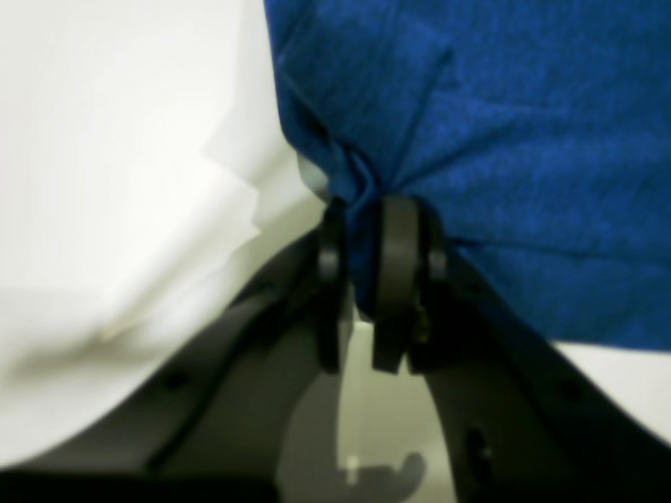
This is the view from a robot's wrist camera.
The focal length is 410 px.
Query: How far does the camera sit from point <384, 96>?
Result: I'd estimate 11.0 centimeters.
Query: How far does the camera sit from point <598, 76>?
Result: I'd estimate 11.7 centimeters.
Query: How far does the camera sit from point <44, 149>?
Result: I'd estimate 11.9 centimeters.
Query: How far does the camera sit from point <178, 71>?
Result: I'd estimate 12.4 centimeters.
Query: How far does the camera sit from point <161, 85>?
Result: I'd estimate 12.3 centimeters.
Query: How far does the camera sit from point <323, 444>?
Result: I'd estimate 13.0 centimeters.
